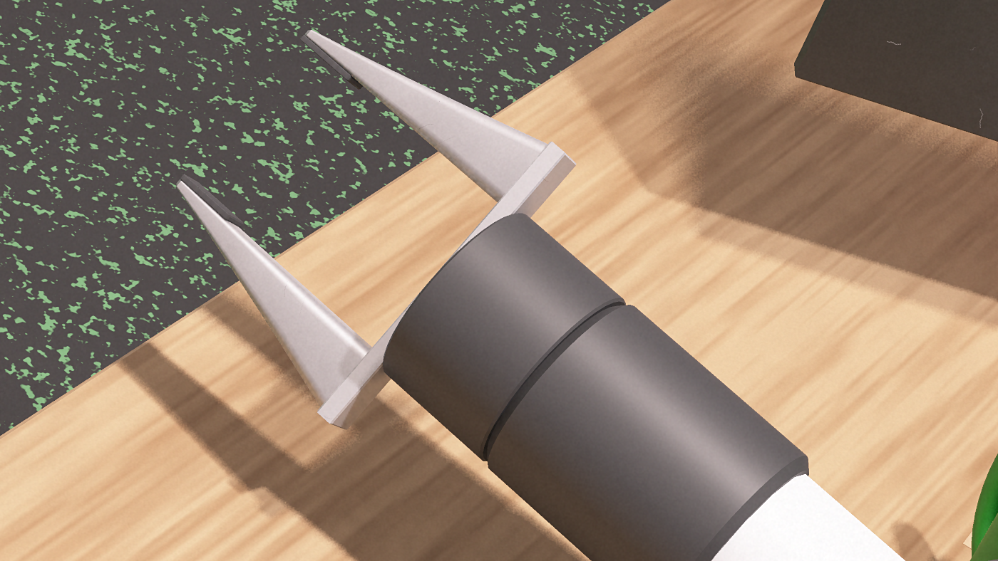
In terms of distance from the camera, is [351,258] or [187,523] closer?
[187,523]

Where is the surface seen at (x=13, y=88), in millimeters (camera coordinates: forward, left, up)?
(2603, 384, 152)

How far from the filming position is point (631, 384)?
0.92 m

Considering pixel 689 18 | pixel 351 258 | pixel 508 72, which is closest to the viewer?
pixel 351 258

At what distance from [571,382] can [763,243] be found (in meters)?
0.29

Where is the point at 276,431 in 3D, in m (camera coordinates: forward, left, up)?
(1.019, 0.069, -0.047)

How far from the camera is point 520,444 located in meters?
0.93

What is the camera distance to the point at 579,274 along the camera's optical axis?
3.104ft

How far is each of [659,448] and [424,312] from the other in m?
0.08

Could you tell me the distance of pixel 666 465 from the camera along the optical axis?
2.998 feet

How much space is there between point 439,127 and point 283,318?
72 millimetres

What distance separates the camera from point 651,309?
44.84 inches

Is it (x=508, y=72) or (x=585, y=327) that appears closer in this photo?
(x=585, y=327)

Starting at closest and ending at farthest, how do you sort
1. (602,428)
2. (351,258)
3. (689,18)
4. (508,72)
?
(602,428) < (351,258) < (689,18) < (508,72)

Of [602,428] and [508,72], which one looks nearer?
[602,428]

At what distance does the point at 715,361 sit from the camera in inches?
44.41

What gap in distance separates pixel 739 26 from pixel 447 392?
41.1 centimetres

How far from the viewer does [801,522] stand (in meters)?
0.91

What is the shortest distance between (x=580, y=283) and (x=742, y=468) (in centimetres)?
7.3

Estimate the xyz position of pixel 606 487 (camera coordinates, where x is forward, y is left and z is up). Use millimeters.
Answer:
(918, -30, -58)

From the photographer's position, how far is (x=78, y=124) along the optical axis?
2596 millimetres

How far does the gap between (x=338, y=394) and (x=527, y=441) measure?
65 millimetres

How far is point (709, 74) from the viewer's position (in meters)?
1.27
